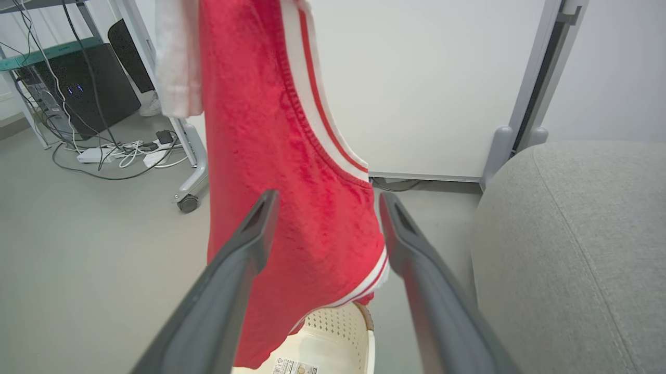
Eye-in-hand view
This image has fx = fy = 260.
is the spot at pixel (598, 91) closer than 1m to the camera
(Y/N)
Y
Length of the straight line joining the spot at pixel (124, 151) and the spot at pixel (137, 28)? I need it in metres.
0.844
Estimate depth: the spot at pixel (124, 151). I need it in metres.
1.282
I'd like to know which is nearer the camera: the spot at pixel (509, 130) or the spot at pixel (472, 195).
spot at pixel (509, 130)
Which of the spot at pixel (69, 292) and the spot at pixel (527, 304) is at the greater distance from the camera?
spot at pixel (69, 292)
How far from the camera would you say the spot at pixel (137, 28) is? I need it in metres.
0.679
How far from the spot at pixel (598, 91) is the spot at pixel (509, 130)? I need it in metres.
0.189
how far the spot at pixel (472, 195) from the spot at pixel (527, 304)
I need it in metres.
0.580
